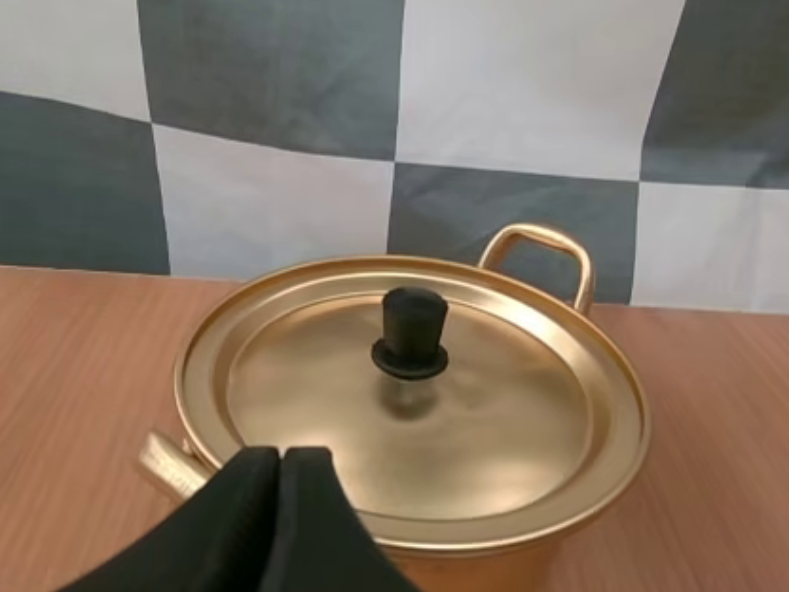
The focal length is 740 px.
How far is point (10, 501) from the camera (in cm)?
29.5
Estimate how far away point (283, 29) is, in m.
0.42
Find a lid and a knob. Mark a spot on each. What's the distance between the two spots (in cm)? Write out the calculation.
Lid: at (408, 408), depth ≈ 24.8 cm
Knob: at (408, 334), depth ≈ 25.6 cm
Gap in the image plane ≈ 2.4 cm
Depth gap = 25.6 − 24.8 = 0.8 cm
Straight-line distance = √(gap in the image plane² + depth gap²) = √(2.4² + 0.8²) = 2.5 cm
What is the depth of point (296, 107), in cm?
43.7
